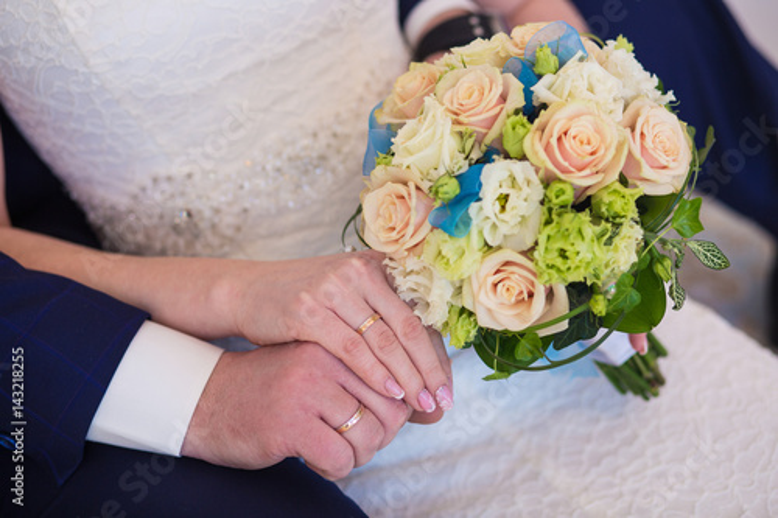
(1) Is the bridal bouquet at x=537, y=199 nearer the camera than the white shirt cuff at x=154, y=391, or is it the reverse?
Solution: The bridal bouquet is the nearer one.
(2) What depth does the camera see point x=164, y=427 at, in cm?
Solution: Close to 61.3cm.
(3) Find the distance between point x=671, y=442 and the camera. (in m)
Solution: 0.690m, roughly.
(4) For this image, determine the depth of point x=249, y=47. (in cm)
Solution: Somewhere near 72.2cm.
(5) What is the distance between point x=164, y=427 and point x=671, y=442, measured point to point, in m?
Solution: Roughly 0.389m in a straight line.
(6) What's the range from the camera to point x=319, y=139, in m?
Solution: I'd say 0.770m.
